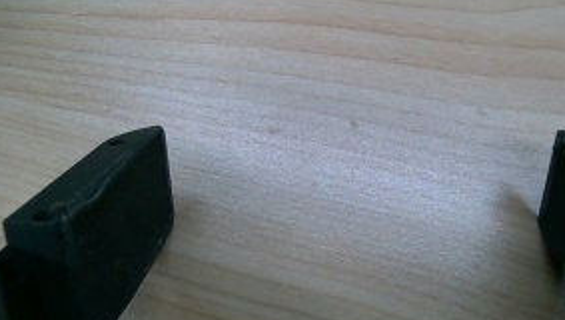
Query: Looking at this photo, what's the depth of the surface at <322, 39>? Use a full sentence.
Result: The surface at <322, 39> appears at a camera distance of 12.0 cm.
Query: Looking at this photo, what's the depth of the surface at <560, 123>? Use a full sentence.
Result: The surface at <560, 123> appears at a camera distance of 10.5 cm.
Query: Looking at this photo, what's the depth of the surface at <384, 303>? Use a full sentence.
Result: The surface at <384, 303> appears at a camera distance of 9.2 cm.
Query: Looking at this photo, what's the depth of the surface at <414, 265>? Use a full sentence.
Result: The surface at <414, 265> appears at a camera distance of 9.4 cm.
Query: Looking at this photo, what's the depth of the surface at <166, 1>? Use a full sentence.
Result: The surface at <166, 1> appears at a camera distance of 12.9 cm.
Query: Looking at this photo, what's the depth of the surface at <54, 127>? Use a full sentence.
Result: The surface at <54, 127> appears at a camera distance of 11.5 cm.
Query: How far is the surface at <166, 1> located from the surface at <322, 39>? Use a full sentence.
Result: The segment joining the surface at <166, 1> and the surface at <322, 39> has a length of 4.8 cm.
